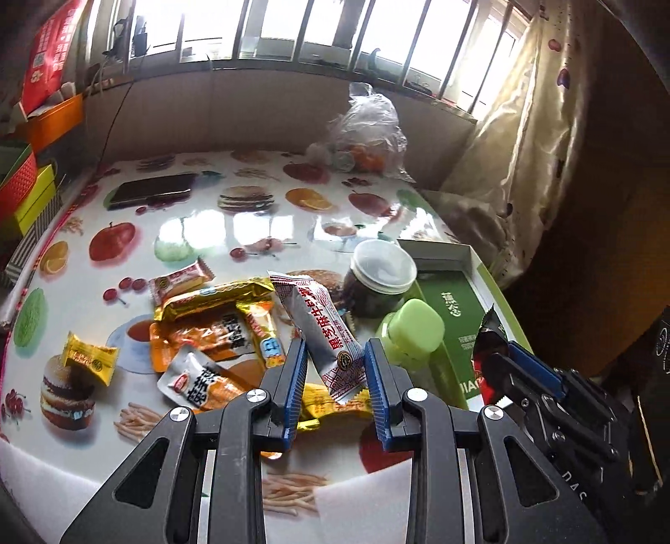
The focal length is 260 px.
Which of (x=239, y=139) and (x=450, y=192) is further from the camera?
(x=450, y=192)

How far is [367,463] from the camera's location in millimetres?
180

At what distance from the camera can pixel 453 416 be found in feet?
0.22

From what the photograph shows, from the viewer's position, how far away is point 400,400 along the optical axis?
75 mm

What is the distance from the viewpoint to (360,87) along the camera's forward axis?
0.41 m

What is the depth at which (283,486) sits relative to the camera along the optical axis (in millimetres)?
154

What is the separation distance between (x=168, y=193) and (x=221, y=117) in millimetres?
262

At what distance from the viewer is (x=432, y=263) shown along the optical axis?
362 millimetres

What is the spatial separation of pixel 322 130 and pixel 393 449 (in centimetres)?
65.2

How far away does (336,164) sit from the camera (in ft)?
1.69

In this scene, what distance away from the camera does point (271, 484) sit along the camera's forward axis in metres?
0.15

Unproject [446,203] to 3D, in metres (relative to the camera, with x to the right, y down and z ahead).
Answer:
(0.328, -0.226, 0.675)

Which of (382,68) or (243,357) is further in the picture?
(382,68)

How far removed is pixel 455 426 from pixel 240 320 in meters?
0.22

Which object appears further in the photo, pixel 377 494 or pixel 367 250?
pixel 367 250

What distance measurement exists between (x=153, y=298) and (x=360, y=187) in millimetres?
419

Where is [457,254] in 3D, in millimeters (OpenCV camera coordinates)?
(197, -43, 375)

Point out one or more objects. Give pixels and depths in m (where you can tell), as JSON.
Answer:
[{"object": "phone", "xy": [153, 191], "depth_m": 0.340}, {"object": "grey packet", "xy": [324, 330], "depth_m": 0.116}, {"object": "jar", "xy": [379, 280], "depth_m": 0.241}, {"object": "green-capped bottle", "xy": [413, 330], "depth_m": 0.205}, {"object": "clear bag", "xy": [366, 134]}]
